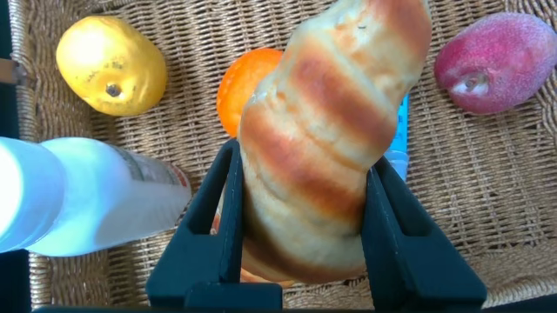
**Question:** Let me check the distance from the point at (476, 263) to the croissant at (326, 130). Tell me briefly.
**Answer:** About 210 mm.

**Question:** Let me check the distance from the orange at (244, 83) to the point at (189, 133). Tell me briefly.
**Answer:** About 90 mm.

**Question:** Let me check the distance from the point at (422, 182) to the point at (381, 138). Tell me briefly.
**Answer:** About 176 mm.

